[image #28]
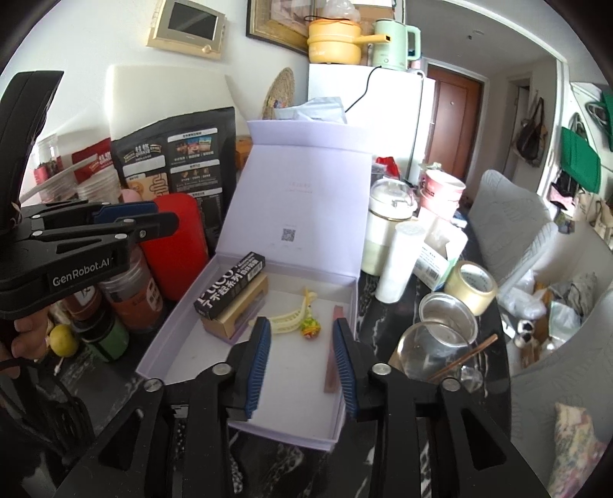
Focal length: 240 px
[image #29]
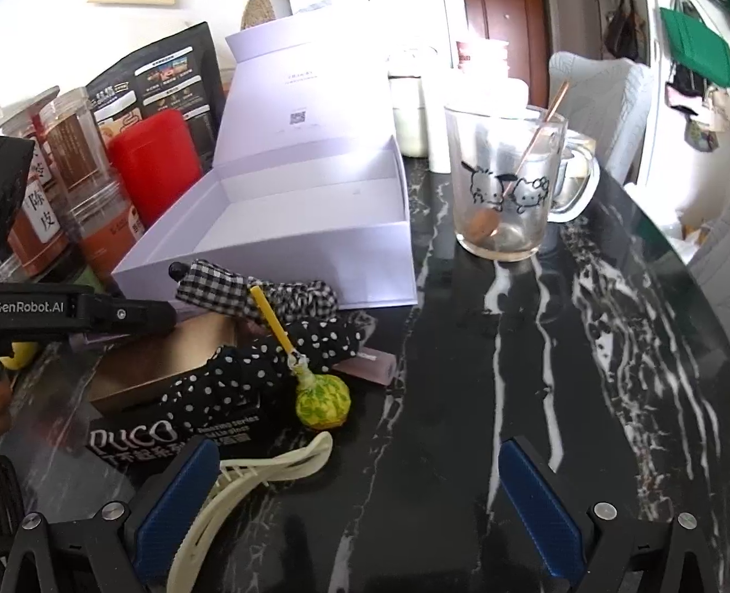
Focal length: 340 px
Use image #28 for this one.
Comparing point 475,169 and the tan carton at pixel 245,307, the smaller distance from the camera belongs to the tan carton at pixel 245,307.
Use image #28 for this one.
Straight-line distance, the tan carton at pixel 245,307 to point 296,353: 9 cm.
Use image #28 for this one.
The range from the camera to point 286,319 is 31 cm.
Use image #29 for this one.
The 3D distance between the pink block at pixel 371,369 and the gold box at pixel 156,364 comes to 11 cm.
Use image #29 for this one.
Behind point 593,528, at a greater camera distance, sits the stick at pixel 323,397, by 9 cm.
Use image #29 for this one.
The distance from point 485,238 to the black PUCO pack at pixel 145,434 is 24 cm.
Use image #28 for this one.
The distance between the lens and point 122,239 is 9 cm.
